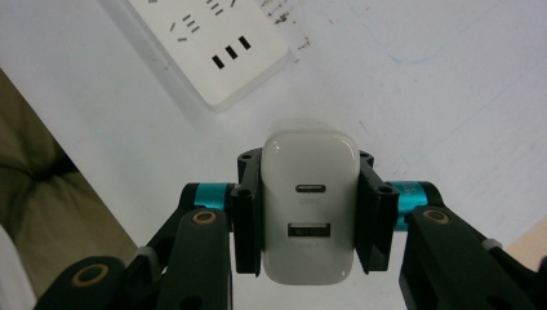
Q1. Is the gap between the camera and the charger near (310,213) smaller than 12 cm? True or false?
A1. True

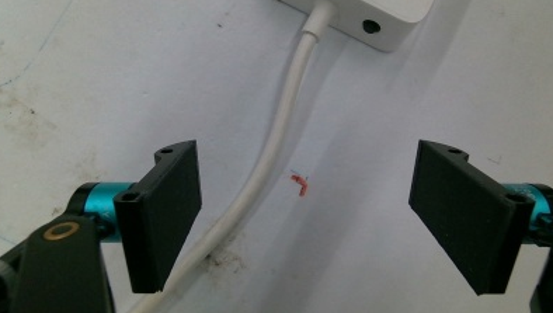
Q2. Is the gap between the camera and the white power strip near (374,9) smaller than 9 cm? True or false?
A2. False

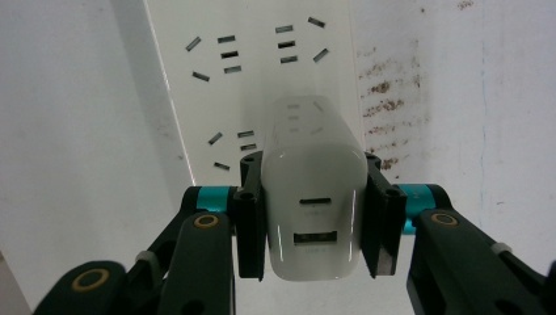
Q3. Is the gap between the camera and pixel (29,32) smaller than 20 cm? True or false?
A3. True

